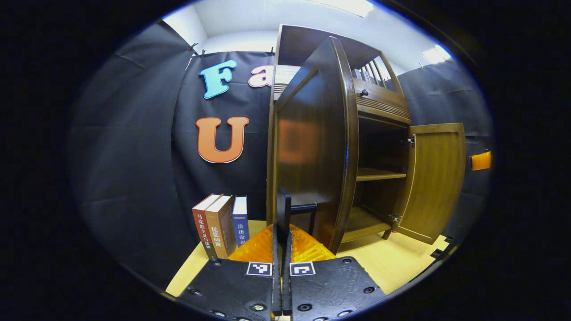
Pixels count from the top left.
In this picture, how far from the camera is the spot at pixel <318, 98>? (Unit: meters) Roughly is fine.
Somewhere near 0.15 meters.
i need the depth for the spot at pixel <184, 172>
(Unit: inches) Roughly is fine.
The depth is 28 inches.
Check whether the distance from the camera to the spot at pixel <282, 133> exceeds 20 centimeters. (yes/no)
yes
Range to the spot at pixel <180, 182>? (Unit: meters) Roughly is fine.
Somewhere near 0.71 meters.
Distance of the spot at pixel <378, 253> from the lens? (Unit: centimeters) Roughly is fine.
Roughly 36 centimeters from the viewpoint.
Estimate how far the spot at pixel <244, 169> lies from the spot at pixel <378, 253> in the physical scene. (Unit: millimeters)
Close to 817 millimeters.
